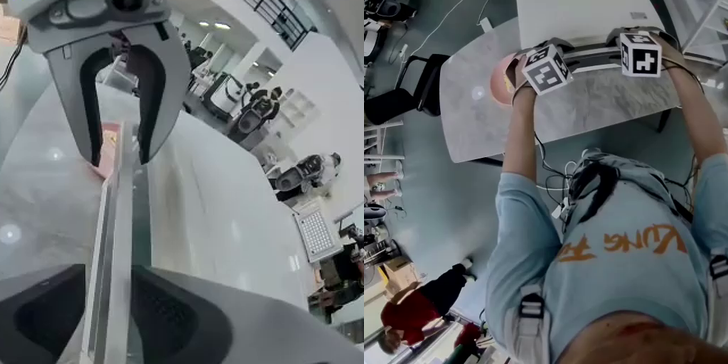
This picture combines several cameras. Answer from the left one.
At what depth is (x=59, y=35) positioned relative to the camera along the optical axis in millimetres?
77

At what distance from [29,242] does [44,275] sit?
256 millimetres

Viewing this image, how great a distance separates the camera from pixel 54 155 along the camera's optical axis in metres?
0.34

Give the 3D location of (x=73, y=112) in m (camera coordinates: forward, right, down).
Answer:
(0.105, -0.077, -0.054)

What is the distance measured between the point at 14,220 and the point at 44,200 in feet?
0.25

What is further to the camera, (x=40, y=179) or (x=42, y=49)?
(x=40, y=179)

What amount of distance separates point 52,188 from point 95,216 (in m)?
0.12

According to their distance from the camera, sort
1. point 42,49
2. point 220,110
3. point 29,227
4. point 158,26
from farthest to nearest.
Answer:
point 220,110 → point 29,227 → point 158,26 → point 42,49

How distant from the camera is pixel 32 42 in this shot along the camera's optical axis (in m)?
0.07

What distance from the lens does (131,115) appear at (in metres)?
0.70

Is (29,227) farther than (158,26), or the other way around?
(29,227)

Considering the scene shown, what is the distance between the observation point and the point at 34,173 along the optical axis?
27.8 centimetres

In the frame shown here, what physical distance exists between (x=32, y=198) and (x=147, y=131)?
11.87 inches

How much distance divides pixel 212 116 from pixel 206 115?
0.26 m

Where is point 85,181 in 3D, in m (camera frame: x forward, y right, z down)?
(0.365, -0.225, -0.001)

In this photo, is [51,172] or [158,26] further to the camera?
[51,172]

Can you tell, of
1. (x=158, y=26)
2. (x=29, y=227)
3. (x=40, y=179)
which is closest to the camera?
(x=158, y=26)

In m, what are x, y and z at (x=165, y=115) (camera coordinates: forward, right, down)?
(0.131, -0.011, -0.051)

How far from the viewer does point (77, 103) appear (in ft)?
0.34

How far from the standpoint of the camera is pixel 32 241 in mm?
221

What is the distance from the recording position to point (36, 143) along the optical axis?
0.31 metres

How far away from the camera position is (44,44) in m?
0.07

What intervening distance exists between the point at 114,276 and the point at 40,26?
18.2cm
